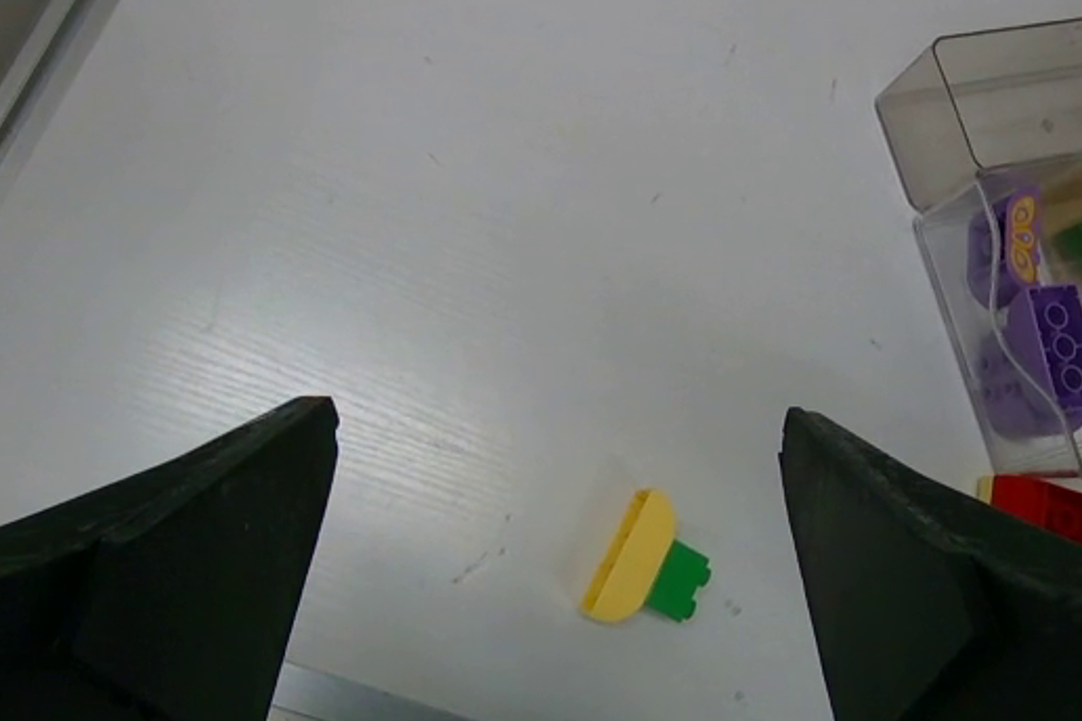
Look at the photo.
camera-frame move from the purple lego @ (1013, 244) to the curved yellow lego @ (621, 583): 8.4 inches left, 6.2 inches down and 3.1 inches back
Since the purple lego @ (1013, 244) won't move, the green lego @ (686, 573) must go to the right in the image to meet it.
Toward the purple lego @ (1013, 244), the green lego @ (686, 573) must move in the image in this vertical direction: up.
